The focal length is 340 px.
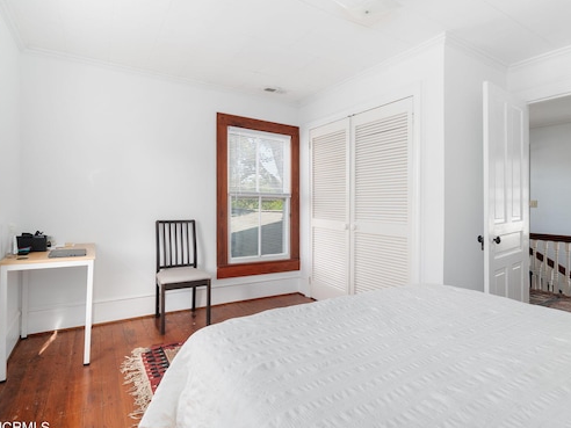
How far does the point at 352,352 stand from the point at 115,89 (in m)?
3.45

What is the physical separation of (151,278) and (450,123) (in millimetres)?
3256

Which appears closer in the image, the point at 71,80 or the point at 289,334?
the point at 289,334

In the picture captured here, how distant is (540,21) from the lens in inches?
89.4

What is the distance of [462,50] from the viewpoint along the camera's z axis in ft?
8.82

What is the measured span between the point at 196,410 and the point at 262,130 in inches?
138

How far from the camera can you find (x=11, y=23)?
2.66 metres

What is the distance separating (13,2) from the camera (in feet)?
7.89

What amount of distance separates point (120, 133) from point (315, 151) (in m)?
2.12

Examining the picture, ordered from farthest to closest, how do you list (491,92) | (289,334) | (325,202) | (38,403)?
(325,202) → (491,92) → (38,403) → (289,334)

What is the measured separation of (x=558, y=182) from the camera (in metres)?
4.84

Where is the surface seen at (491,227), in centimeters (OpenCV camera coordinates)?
(165, 11, 258)

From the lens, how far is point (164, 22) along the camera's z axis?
8.42ft

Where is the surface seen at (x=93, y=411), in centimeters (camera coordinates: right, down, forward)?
(-108, 112, 209)

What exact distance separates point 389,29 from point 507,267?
7.20 feet

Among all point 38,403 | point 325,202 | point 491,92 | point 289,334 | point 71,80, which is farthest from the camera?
point 325,202

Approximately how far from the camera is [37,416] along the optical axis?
6.74ft

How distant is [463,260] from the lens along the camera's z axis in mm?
2770

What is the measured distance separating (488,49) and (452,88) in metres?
0.56

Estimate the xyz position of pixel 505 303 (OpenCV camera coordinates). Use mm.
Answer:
(1095, 443, 1615)

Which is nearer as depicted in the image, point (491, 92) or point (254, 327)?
point (254, 327)

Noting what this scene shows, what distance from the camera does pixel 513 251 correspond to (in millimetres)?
2853

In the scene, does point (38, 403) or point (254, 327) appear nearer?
point (254, 327)
